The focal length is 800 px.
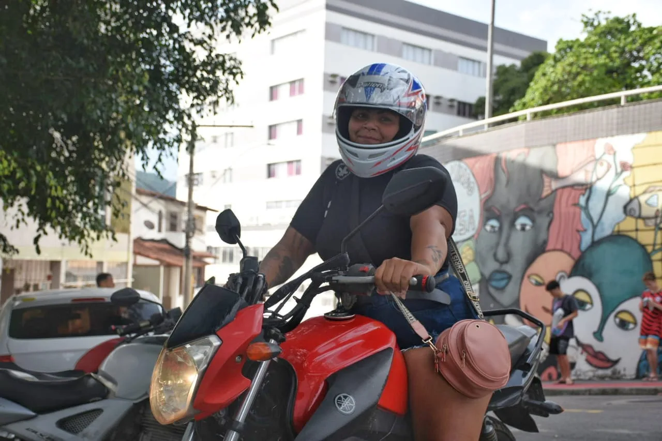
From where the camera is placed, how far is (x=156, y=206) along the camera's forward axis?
176 ft

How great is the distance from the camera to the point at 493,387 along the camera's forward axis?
2627mm

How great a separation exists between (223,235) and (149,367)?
3.16 feet

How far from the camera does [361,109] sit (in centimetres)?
328

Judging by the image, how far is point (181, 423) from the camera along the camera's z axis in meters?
2.26

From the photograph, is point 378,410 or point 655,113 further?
point 655,113

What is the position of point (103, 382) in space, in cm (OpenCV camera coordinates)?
(-106, 75, 374)

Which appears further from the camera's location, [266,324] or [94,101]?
[94,101]

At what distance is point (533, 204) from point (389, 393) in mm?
14304

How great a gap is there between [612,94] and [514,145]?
2979 millimetres

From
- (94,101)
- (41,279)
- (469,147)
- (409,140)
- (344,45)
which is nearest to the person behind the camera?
(409,140)

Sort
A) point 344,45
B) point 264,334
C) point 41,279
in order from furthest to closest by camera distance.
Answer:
1. point 344,45
2. point 41,279
3. point 264,334

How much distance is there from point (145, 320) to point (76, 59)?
17.7ft

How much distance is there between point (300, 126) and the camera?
50.4 meters

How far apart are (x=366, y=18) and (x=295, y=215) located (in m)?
50.1

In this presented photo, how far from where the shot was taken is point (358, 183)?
3238 mm

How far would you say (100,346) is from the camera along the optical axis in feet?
19.7

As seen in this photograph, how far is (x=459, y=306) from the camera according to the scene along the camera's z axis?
3.02m

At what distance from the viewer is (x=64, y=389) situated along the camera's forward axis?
3662 millimetres

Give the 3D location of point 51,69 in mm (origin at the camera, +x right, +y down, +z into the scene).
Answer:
(-3135, -1697, 9031)

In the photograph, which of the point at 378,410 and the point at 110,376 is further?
the point at 110,376

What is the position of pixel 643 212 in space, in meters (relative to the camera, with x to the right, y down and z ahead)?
(5.52, -0.14, 14.22)

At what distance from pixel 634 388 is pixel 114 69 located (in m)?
8.94
